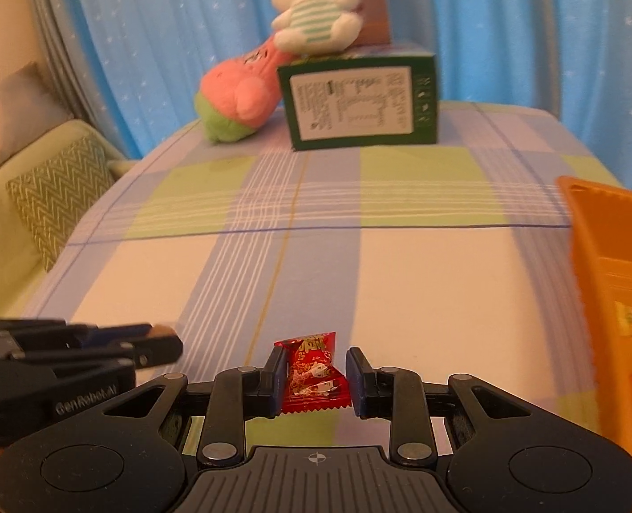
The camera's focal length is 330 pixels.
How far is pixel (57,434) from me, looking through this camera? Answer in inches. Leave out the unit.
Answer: 1.9
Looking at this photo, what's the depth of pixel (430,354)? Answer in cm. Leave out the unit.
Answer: 20.8
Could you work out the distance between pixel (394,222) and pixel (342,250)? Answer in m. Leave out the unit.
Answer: 0.059
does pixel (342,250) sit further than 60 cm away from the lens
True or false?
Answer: False
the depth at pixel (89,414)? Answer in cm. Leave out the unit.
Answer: 5.7
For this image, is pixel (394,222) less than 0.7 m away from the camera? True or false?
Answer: True
